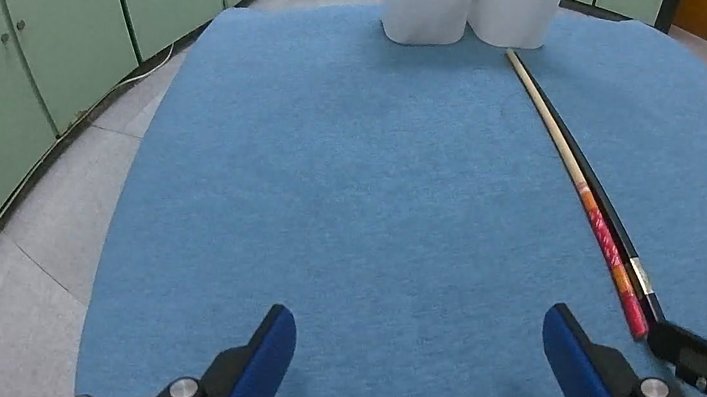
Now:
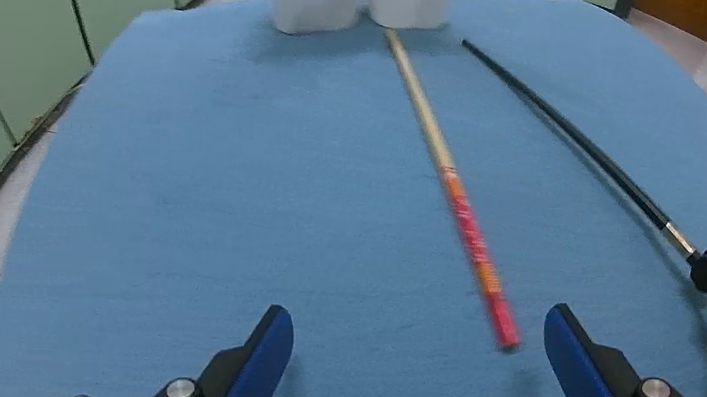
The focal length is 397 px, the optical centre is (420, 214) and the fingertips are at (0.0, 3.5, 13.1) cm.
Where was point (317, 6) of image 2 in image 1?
[433, 20]
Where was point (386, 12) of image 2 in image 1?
[493, 30]
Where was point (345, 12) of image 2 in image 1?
[458, 27]
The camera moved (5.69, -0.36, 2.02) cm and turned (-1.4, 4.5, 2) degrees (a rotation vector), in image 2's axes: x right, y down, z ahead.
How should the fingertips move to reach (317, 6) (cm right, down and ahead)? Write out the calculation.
Match in image 1: (433, 20)
Lens distortion: too large to triangulate
Estimated depth ≈ 25.2 cm
Right of the camera ≈ -7.4 cm
Down from the camera ≈ -15.1 cm
From the fingertips = (right, down, depth) - fingertips = (-7.4, -15.1, 25.2) - (0.0, 3.5, 13.1) = (-7.4, -18.6, 12.1) cm
Between the fingers? no
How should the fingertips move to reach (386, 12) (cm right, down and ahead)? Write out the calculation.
Match in image 1: (493, 30)
Lens distortion: too large to triangulate
Estimated depth ≈ 27.7 cm
Right of the camera ≈ -2.6 cm
Down from the camera ≈ -15.5 cm
From the fingertips = (right, down, depth) - fingertips = (-2.6, -15.5, 27.7) - (0.0, 3.5, 13.1) = (-2.6, -19.0, 14.6) cm
Between the fingers? no
